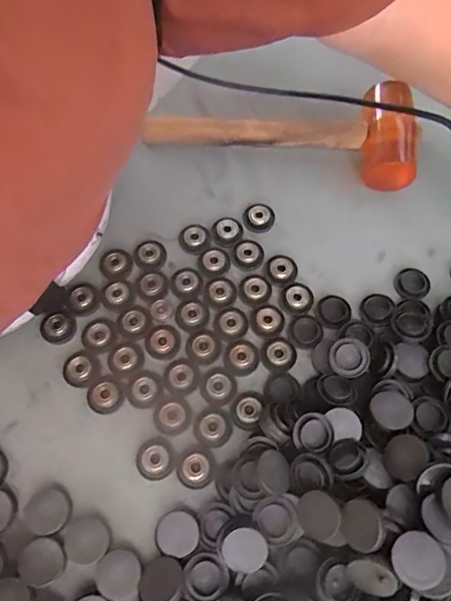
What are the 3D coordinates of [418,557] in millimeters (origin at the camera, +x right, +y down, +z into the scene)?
(126, 167, 304)

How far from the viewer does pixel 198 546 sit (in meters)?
0.359

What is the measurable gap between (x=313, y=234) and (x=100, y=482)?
310mm

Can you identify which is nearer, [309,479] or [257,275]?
[309,479]

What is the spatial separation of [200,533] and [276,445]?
89 millimetres

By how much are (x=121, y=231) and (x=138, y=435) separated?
20.5cm

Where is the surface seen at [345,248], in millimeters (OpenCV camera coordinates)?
(122, -53, 477)

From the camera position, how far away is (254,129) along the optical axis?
500 millimetres

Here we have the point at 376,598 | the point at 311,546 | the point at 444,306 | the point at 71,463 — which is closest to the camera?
the point at 376,598

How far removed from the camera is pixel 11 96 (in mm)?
208

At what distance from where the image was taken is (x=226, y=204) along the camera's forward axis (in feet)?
1.647

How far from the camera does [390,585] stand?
1.014ft

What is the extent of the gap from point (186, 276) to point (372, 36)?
254 millimetres

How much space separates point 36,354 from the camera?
434mm

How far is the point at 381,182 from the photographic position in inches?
19.34

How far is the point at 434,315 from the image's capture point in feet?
1.425

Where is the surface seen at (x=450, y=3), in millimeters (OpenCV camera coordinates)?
(129, -171, 269)

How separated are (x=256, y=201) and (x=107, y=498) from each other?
0.322 meters

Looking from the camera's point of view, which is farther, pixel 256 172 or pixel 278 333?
pixel 256 172

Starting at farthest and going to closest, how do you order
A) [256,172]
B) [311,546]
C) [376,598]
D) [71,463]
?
[256,172], [71,463], [311,546], [376,598]

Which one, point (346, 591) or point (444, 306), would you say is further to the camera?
point (444, 306)

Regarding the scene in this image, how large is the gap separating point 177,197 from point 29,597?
0.376 m

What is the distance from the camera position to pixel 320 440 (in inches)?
14.61
